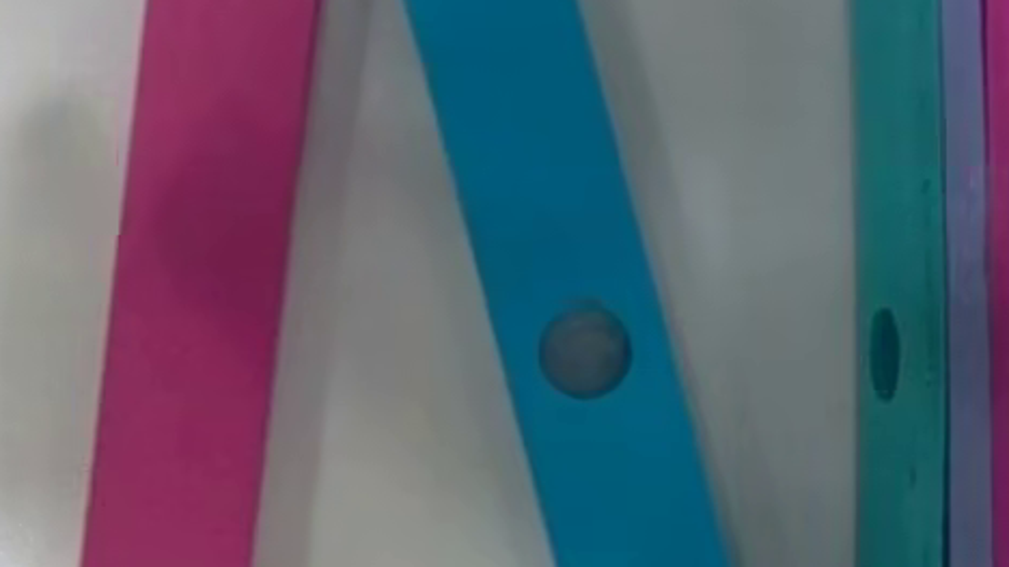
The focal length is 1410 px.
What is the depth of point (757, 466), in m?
0.154
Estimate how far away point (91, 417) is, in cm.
15.3
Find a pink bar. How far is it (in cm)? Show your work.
Pixel: (216, 130)
Opposite edges: (100, 420), (263, 439)
Span in pixels = √((263 − 100)² + (439 − 420)²) = 164 px
Actual span ≈ 1.7 cm
Depth = focal length × actual span ÷ span in pixels = 1410 × 1.7 ÷ 164 = 14.6 cm
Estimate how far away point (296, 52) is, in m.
0.148
